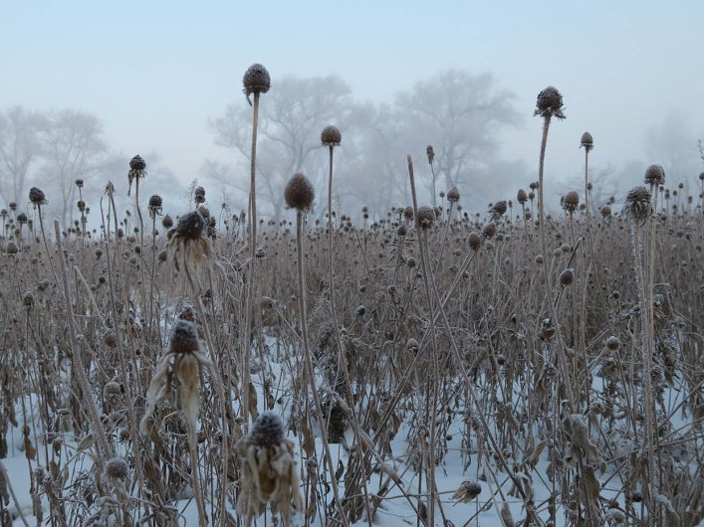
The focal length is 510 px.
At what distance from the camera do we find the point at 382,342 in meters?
2.13

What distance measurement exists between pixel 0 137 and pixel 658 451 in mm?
41487

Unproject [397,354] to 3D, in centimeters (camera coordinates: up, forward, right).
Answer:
(-48, 270, 24)

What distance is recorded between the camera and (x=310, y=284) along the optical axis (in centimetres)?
466

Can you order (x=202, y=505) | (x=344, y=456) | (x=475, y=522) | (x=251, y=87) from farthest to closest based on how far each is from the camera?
1. (x=344, y=456)
2. (x=475, y=522)
3. (x=251, y=87)
4. (x=202, y=505)

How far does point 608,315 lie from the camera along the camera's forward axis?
3173 millimetres

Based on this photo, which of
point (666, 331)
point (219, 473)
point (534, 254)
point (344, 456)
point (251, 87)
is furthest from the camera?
point (534, 254)

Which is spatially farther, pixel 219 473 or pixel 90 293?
pixel 219 473

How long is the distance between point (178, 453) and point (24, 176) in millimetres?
39351

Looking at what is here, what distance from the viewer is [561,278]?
2048 mm

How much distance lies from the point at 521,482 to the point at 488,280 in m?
2.57

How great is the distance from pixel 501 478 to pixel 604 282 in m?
2.75

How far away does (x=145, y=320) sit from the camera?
2160 mm

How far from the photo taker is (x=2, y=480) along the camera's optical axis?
4.69 feet

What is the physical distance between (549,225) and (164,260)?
5.97 m

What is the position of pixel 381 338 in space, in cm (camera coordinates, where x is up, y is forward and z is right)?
(-32, 216, 13)

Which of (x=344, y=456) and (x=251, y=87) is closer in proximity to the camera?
(x=251, y=87)

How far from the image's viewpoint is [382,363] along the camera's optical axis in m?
2.62

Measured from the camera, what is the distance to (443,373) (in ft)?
7.75

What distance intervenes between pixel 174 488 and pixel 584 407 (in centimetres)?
165

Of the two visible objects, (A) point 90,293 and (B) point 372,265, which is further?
(B) point 372,265

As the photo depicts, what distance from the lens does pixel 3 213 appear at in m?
3.64

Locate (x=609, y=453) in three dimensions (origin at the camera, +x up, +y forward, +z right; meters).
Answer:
(-0.68, 1.81, 0.91)
